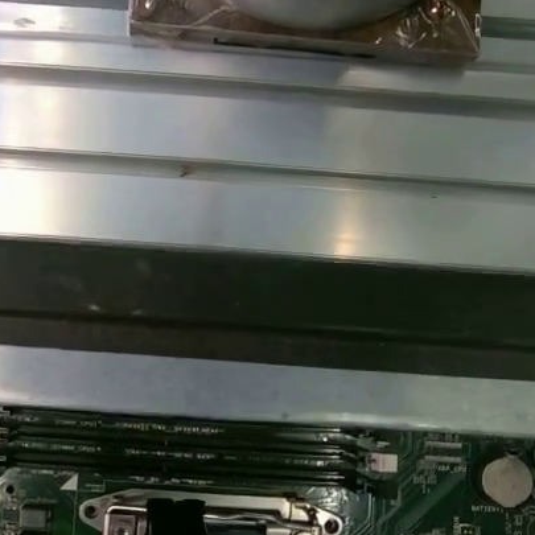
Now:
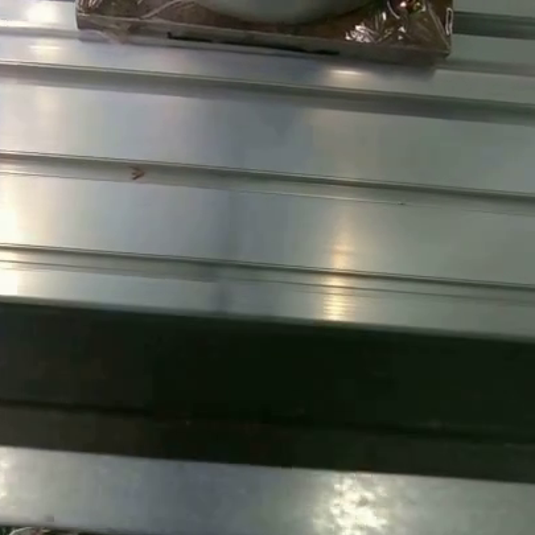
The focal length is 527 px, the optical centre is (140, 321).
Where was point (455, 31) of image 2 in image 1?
[483, 34]
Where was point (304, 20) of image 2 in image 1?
[342, 26]
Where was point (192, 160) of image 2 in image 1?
[237, 157]
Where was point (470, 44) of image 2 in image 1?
[499, 47]
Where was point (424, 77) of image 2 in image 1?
[454, 78]
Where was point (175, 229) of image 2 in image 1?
[222, 222]
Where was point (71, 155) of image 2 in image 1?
[125, 153]
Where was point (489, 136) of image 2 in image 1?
[515, 132]
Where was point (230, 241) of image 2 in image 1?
[273, 232]
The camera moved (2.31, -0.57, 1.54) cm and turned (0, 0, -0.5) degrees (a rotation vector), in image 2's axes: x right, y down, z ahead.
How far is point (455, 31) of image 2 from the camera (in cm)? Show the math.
In image 1: (483, 34)
Lens distortion: too large to triangulate
Depth ≈ 22.7 cm
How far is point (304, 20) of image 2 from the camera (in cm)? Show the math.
In image 1: (342, 26)
Lens distortion: small
With the camera's turn undone = (342, 26) rotated by (0, 0, 0.5) degrees = (345, 28)
Disparity in x = 345 - 304 = 41 px
Pixels from centre = 345 - 140 = 205 px
Depth = (focal length · move right - pixels from centre · move ahead) / disparity = (527 · 2.31 - 205 · 1.54) / 41 = (1217.37 - 315.7) / 41 = 901.67 / 41 = 22.0 cm
